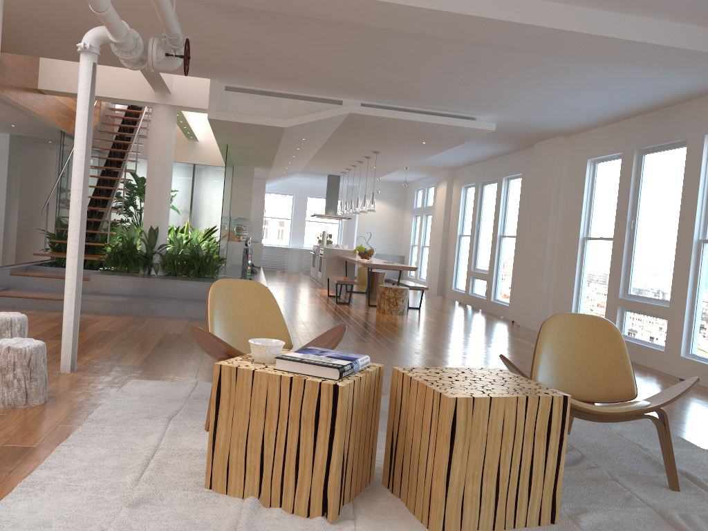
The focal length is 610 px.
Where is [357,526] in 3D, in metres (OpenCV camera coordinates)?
(0.01, 0.95, 2.23)

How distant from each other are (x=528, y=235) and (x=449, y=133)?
215 centimetres

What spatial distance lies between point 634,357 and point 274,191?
11.9m

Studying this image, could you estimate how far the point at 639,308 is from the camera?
21.6ft

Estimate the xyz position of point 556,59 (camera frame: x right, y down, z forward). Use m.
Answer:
(1.70, -1.73, 5.16)

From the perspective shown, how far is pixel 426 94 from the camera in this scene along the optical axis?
22.1ft

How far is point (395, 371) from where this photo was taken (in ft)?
8.57

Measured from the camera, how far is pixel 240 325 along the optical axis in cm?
375

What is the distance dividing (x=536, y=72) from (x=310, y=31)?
2107 mm

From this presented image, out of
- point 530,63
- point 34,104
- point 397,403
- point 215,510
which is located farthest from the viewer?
point 34,104

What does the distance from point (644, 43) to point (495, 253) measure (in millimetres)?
6333

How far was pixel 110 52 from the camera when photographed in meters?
6.14

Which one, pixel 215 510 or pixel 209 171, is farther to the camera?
pixel 209 171

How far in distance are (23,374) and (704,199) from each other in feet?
19.2

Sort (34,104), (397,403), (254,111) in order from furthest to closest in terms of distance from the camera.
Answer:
1. (34,104)
2. (254,111)
3. (397,403)

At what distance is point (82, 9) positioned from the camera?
4.94 m

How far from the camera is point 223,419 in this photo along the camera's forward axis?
2401mm

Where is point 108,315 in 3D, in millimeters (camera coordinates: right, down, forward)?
(-2653, 543, 6637)

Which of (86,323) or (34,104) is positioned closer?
(86,323)

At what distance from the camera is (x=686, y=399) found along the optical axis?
4.96m

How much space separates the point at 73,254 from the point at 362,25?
8.88 feet

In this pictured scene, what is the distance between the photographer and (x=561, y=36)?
439 centimetres

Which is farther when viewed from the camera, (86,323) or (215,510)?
(86,323)
